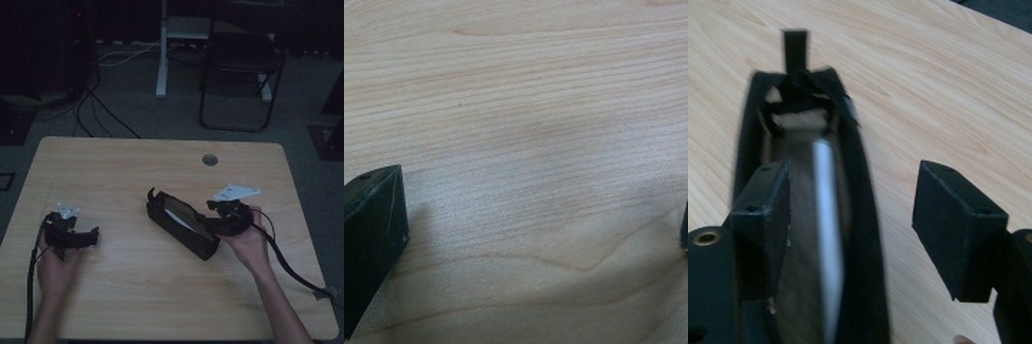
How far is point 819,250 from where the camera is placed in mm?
208

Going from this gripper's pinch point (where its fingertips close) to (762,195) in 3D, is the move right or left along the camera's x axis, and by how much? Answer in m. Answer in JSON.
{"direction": "left", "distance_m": 0.020}

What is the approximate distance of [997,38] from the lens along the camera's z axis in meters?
0.366

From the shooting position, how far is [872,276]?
13.6cm

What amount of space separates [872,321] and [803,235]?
0.320 ft

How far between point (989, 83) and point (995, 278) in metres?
0.280

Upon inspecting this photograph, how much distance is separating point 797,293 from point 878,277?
77 mm

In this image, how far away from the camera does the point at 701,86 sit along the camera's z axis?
0.942ft

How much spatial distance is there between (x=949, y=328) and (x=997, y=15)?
1.777 metres

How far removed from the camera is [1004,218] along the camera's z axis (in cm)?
7.5

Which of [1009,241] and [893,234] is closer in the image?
[1009,241]

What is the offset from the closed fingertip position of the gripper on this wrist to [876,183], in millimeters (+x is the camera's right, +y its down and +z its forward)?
(17, 2, 131)

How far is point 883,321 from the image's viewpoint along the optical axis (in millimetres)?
131

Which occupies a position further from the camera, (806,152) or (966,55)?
(966,55)

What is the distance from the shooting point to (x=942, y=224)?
8.9cm

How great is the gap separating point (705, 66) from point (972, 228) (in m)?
0.317

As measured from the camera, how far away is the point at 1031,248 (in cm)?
7.0

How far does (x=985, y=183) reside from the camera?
9.96 inches

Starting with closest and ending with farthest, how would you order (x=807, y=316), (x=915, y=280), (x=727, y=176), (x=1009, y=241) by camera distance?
(x=1009, y=241), (x=807, y=316), (x=915, y=280), (x=727, y=176)

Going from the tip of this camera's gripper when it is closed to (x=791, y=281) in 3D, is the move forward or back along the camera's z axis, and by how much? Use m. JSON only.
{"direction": "forward", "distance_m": 0.082}

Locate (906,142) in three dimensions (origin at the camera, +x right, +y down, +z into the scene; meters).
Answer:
(0.038, -0.025, 0.269)

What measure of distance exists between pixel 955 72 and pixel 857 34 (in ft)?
0.375

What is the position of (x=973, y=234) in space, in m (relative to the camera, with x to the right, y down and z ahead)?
(0.026, 0.015, 0.076)

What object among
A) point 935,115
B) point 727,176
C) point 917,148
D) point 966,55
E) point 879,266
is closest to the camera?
point 879,266

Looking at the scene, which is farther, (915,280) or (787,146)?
(787,146)

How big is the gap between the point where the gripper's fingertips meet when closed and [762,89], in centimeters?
12.1

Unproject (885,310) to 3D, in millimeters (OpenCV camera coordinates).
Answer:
(10, 59, 134)
